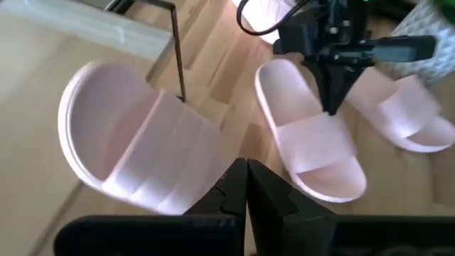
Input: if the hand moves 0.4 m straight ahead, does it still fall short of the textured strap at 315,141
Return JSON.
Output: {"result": false}
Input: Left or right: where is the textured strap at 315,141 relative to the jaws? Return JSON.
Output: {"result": "right"}
